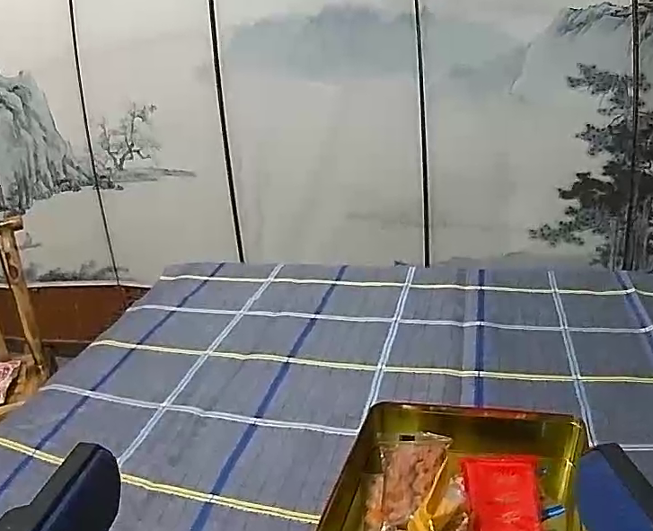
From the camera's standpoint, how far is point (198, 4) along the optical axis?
1.26 metres

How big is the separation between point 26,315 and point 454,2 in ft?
4.13

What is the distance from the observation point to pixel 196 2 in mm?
1260

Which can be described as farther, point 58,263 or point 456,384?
point 58,263

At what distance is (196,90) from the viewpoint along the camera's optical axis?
1.35 metres

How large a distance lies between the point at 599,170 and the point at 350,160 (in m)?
0.59

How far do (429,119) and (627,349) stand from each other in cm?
81.0

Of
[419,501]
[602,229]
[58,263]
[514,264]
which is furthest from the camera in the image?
[58,263]

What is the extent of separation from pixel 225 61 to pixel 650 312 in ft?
3.63

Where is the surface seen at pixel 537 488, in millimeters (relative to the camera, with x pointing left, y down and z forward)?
(-146, 154, 342)

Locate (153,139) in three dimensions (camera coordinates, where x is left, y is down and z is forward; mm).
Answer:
(479, -348, 1451)

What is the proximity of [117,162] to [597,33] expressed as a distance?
1.31 m

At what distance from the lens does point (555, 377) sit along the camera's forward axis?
1.727 feet

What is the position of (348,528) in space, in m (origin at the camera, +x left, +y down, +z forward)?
(-0.014, 0.190, 0.368)

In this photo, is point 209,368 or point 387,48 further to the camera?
point 387,48

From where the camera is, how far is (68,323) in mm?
1812

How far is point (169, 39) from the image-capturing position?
4.332ft

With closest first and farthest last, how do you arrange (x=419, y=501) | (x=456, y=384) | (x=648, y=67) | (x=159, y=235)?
(x=419, y=501), (x=456, y=384), (x=648, y=67), (x=159, y=235)

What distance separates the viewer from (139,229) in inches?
62.32

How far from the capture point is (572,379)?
0.52 m

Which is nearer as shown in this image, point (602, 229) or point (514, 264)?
point (602, 229)

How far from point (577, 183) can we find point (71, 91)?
141.3cm

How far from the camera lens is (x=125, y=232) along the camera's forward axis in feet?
5.27
